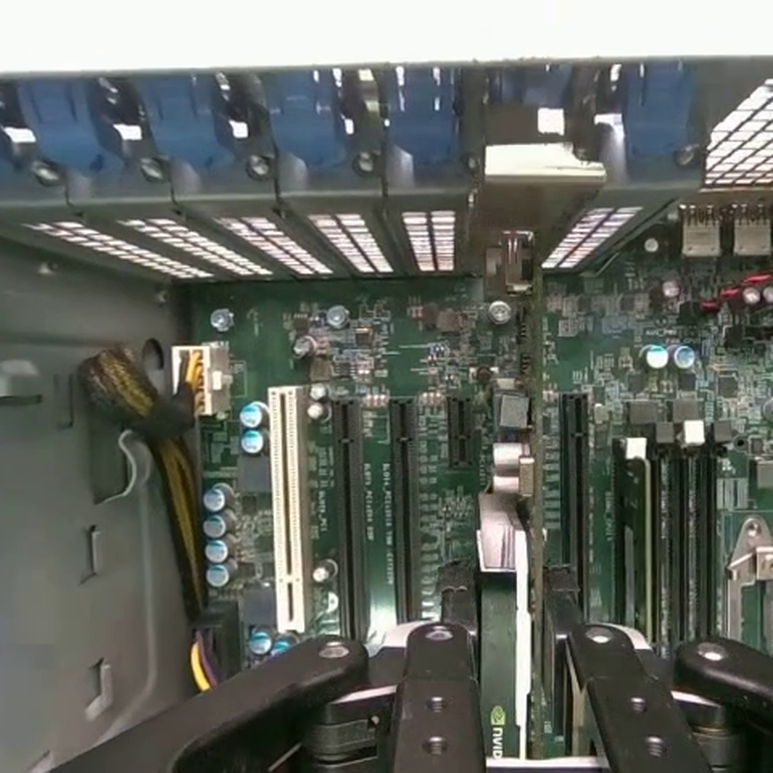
The estimated distance from the metal bracket at (x=537, y=161) to the green motherboard at (x=437, y=405) is 12.5 cm.
The scene depth at the green motherboard is 23.0 cm.
The object referred to as the metal bracket is roughly 2.3 cm long.
The distance from the camera to the metal bracket is 11.6 cm.
